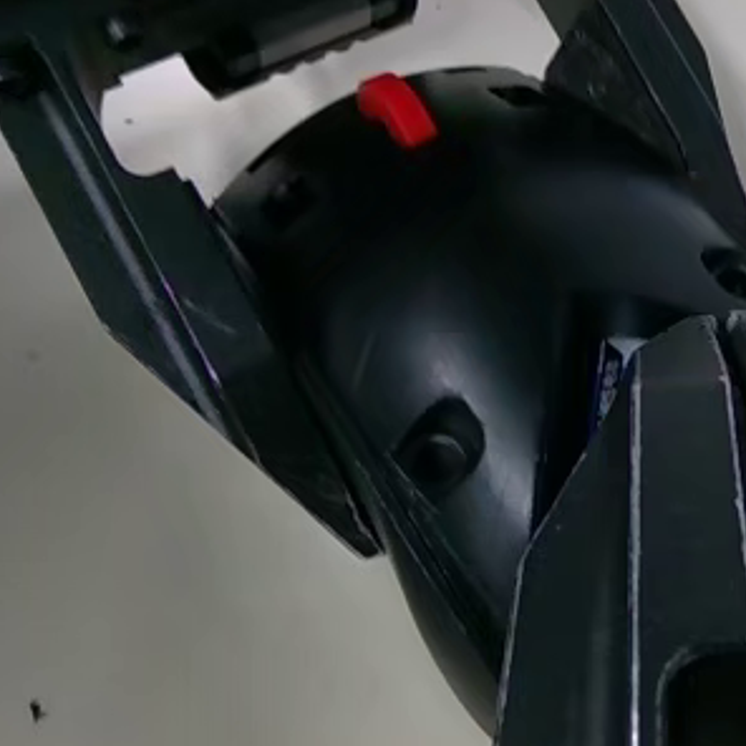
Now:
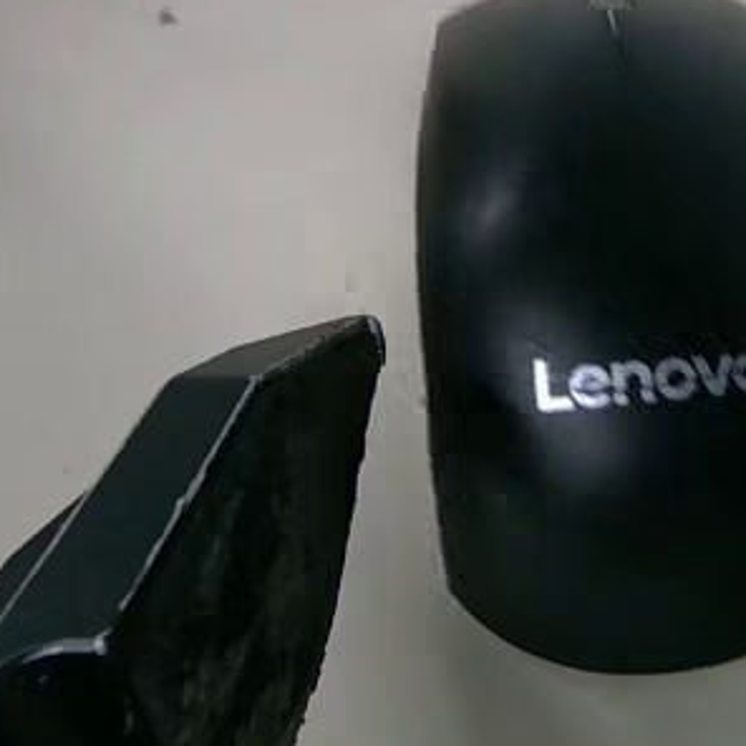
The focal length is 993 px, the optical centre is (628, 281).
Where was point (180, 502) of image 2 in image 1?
on the gripper
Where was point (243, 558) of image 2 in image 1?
on the gripper
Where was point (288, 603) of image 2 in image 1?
on the gripper
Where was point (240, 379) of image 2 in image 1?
on the gripper
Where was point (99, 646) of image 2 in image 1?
on the gripper
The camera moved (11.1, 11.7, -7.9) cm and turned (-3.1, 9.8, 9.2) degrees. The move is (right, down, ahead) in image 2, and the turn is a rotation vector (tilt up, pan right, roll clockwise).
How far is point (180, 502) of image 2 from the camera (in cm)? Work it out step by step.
In image 1: it moves with the camera, so can't triangulate
Depth by eye ~ 6.2 cm
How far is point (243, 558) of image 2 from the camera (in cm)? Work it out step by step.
In image 1: it moves with the camera, so can't triangulate
Depth by eye ~ 6.8 cm
